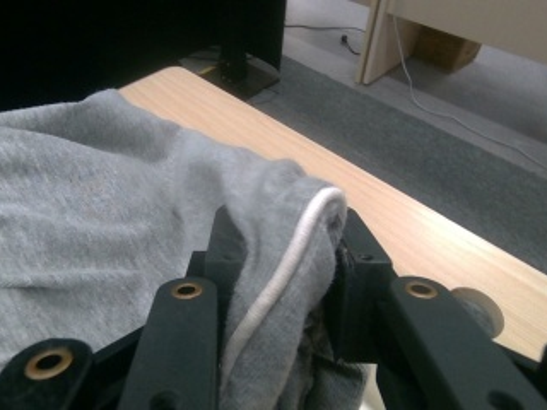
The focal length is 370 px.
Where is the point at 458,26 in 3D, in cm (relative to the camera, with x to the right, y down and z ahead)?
(70.9, -68.6, 146.9)

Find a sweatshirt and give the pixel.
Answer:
(99,212)

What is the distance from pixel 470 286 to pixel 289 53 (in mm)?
1911

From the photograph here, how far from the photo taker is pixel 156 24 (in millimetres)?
1171

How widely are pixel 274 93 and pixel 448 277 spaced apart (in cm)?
156.8

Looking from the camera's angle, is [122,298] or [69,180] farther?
[69,180]

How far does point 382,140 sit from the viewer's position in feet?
5.18

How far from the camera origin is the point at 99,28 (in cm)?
99.5

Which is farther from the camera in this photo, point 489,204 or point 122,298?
point 489,204

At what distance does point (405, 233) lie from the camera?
1.297 ft

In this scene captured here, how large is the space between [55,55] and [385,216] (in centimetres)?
93.4

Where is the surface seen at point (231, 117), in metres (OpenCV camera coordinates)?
(-0.060, -0.125, 0.523)

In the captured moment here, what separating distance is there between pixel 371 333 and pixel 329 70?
2002mm

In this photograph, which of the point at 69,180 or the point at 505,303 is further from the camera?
the point at 505,303

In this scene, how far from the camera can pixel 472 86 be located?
183.6 cm

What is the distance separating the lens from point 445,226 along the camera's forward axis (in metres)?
0.40

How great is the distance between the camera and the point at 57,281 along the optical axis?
10.1 centimetres

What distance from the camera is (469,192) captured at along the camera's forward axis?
1.40m
